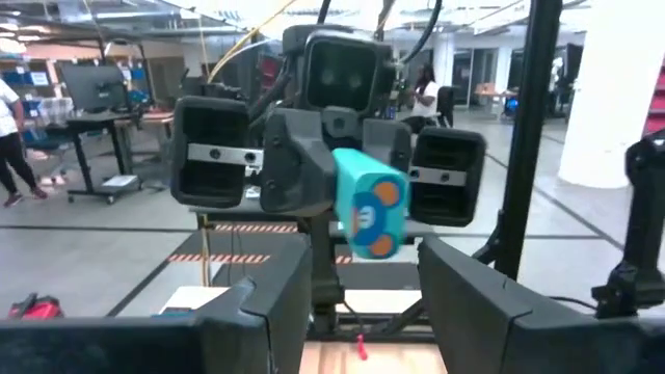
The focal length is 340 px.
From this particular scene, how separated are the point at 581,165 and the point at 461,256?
4.770m

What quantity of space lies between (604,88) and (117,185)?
562.2 centimetres

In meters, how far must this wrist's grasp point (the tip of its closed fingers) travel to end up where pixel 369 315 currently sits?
0.715

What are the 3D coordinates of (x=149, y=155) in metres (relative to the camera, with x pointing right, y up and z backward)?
(-2.587, 0.484, -4.642)

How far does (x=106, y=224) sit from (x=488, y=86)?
5.189 m

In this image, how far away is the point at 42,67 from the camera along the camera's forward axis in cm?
447.8

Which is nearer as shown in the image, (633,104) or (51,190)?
(633,104)

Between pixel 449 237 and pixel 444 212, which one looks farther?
pixel 449 237

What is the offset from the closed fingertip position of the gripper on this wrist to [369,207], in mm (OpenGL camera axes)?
(-1, 14, 19)

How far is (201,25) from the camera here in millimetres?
4759

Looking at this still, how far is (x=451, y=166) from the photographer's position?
0.221m

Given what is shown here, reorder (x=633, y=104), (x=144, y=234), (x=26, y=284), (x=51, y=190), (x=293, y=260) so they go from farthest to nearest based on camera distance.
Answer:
(x=51, y=190), (x=633, y=104), (x=144, y=234), (x=26, y=284), (x=293, y=260)

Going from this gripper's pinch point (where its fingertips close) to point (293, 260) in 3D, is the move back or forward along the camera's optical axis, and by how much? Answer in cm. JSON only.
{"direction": "back", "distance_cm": 2.5}

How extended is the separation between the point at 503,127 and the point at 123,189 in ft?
17.689

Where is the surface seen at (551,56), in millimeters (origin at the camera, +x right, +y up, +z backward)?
(335, 207, -517)

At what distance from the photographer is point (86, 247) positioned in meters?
2.928

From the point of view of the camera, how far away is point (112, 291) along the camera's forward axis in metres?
2.323

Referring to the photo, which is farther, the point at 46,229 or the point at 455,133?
the point at 46,229

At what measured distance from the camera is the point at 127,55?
16.170ft

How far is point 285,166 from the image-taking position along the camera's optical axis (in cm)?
18.6

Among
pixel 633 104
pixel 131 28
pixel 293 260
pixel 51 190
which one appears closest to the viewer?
pixel 293 260

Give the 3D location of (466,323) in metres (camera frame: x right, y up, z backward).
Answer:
(0.029, -0.029, -0.073)

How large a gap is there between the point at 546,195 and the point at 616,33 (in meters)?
1.724

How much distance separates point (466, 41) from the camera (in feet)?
15.688

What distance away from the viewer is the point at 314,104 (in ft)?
0.720

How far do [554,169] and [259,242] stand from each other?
420.2 centimetres

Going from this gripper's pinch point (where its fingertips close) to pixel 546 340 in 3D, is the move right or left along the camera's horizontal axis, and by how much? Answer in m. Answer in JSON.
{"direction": "right", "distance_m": 0.021}
